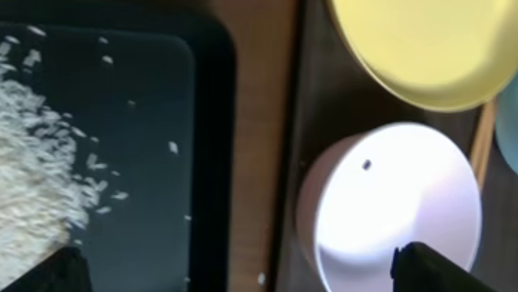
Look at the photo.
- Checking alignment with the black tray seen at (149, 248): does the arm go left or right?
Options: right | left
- left
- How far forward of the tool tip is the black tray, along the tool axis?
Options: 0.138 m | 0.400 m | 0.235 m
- 0.138 m
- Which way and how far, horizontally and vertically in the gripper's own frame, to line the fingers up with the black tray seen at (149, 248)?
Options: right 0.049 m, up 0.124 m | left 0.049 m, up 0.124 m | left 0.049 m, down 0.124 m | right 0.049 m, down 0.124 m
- left 0.049 m, down 0.124 m
